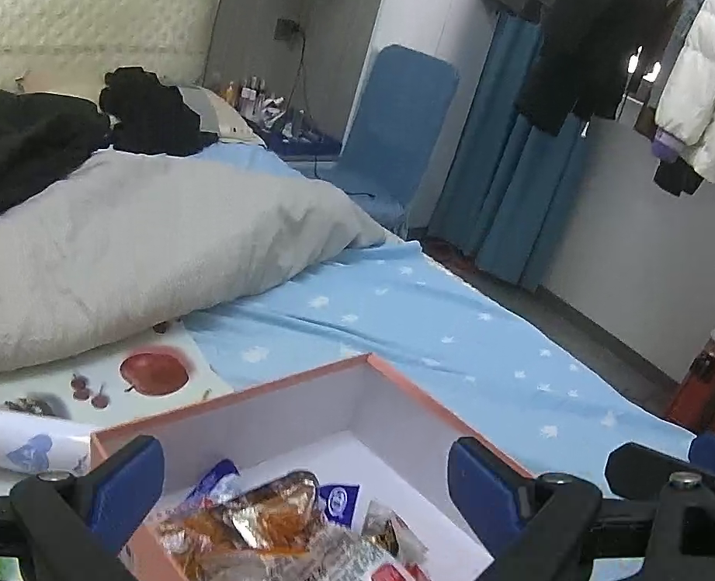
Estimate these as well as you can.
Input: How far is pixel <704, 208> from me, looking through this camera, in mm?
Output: 2010 mm, roughly.
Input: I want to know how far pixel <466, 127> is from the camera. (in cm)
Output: Roughly 263.1 cm.
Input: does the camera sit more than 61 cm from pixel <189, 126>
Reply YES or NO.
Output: YES
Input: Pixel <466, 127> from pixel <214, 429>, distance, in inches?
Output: Somewhere around 93.3 in.
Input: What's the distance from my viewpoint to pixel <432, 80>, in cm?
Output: The depth is 186.5 cm.
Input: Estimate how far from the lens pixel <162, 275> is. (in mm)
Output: It's roughly 740 mm from the lens.
